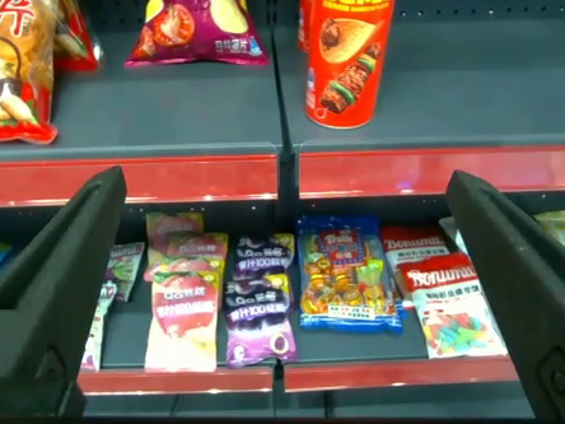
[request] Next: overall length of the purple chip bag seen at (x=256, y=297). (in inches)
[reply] About 5.5 inches.
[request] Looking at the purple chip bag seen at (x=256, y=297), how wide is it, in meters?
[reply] Around 0.097 meters across.
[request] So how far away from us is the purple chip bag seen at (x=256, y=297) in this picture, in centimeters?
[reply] That's 71.1 centimeters.
